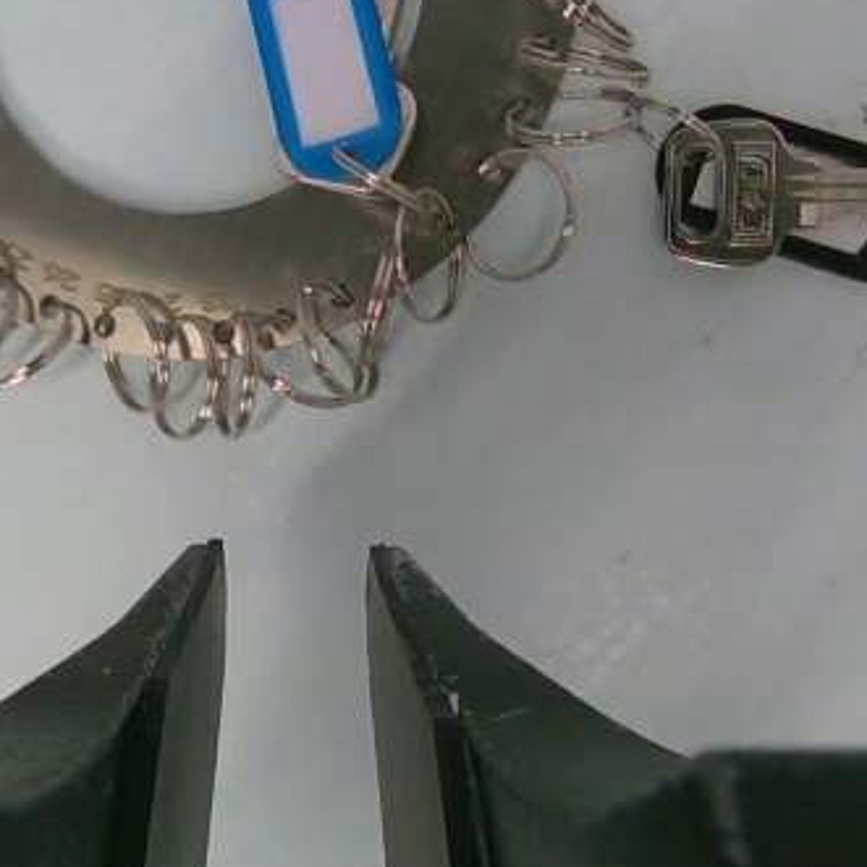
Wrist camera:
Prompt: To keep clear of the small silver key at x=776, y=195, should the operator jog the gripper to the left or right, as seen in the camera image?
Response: left

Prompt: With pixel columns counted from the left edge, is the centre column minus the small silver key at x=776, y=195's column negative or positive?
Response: negative

